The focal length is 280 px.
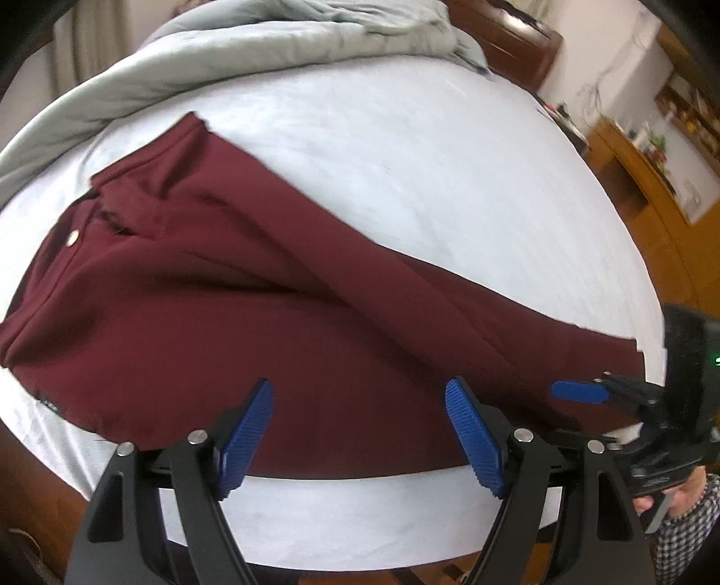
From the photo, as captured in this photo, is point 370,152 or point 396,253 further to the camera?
point 370,152

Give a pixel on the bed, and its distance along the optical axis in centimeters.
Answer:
[405, 162], 38.2 centimeters

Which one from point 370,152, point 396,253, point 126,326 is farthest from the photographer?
point 370,152

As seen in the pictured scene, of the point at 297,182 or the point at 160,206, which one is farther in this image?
the point at 297,182

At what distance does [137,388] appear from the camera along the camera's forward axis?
0.540 feet

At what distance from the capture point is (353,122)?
40.8cm

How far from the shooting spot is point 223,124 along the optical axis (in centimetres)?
33.0

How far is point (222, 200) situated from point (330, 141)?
21.6 centimetres

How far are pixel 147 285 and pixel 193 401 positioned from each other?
116 millimetres

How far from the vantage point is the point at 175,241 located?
8.13 inches

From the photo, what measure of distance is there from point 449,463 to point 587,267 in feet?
1.564

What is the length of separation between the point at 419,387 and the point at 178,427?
0.199 metres

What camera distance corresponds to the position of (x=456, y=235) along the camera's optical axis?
331 millimetres

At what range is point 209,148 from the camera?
0.263m

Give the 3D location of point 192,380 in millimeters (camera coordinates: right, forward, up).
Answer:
(-127, 182, -56)

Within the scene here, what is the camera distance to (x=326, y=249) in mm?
215

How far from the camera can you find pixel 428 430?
0.213 metres

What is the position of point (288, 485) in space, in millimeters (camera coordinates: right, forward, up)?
(-53, 177, -137)

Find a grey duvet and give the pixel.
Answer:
(234, 50)
